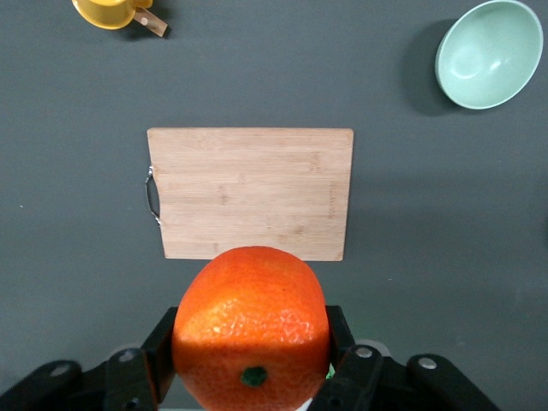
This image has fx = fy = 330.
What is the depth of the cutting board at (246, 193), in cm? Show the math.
Real size: about 32.8 cm
Endpoints: (158, 193), (348, 194)
Apparent size = sqrt((348 - 158)^2 + (194 - 193)^2) = 190 px
Depth = focal length * real size / apparent size = 330 * 32.8 / 190 = 57.0 cm
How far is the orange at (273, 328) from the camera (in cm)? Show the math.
Real size: about 6.3 cm
Endpoints: (174, 328), (328, 328)
Apparent size = 328 - 174 = 154 px
Depth = focal length * real size / apparent size = 330 * 6.3 / 154 = 13.5 cm
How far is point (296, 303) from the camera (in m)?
0.135
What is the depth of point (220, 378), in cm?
12.7
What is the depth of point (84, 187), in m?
0.584
